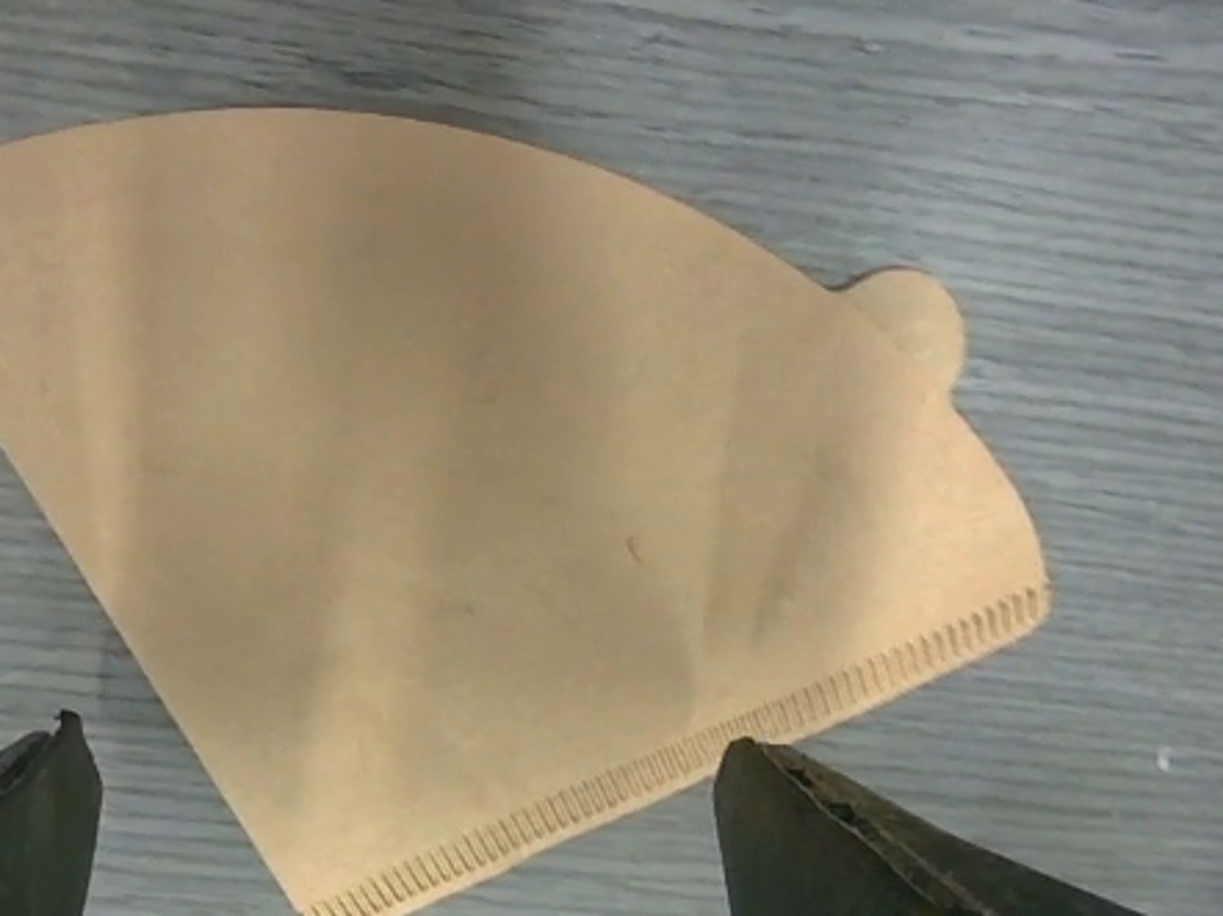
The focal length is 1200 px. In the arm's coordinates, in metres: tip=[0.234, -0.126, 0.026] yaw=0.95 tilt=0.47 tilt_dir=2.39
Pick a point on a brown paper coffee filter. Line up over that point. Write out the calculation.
Brown paper coffee filter: pixel (529, 505)
Spot straight below the gripper: (404, 706)
Offset right in the image ≈ 0.016 m
Offset up in the image ≈ 0.030 m
Image right, in the arm's axes = (cos(yaw), sin(yaw)) = (cos(0.95), sin(0.95)) = (0.582, 0.813)
Image up, in the arm's axes = (-sin(yaw), cos(yaw)) = (-0.813, 0.582)
Move = offset right · image right + offset up · image up = 0.016 · (0.582, 0.813) + 0.030 · (-0.813, 0.582) = (-0.015, 0.030) m
Target = tip + move = (0.234, -0.126) + (-0.015, 0.030) = (0.219, -0.096) m
Length of the move = √((-0.015)² + 0.030²) = 0.034 m
Lined up before moving (within 0.02 m)? 0.034 ≥ 0.02, so no
